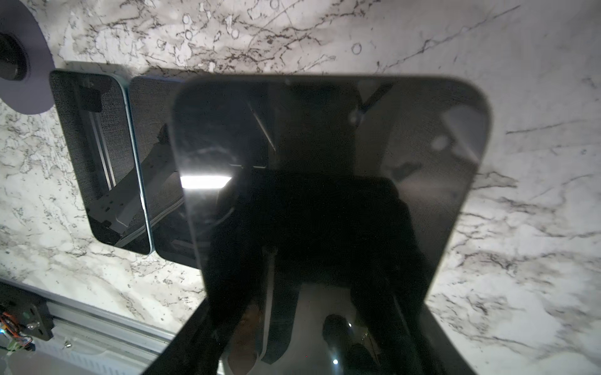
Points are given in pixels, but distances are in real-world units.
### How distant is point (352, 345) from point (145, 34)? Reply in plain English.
The distance from point (145, 34) to point (352, 345) is 20.3 cm.

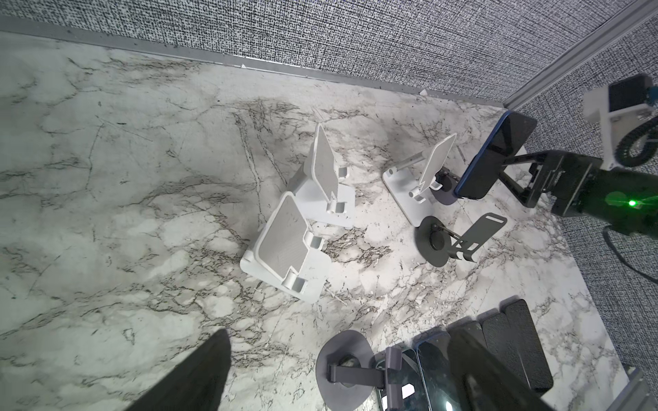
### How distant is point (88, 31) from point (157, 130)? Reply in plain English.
The distance from point (157, 130) to point (88, 31) is 16.9 cm.

